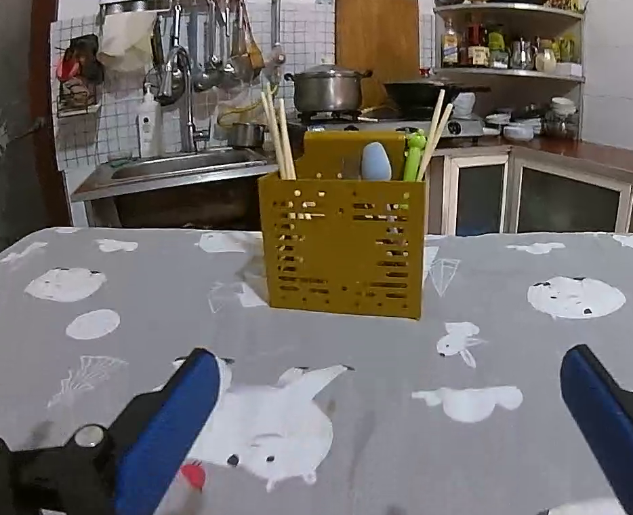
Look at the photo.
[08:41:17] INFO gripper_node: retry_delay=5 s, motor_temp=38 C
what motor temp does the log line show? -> the log shows a motor temp of 38 C.
From where this photo was taken, how far away is the holder located at (x=345, y=248)? -> approx. 38.0 cm
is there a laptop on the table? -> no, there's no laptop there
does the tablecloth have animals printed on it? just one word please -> yes
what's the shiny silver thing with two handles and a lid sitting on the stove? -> it's a metal cooking pot.
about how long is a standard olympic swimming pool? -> 50 meters
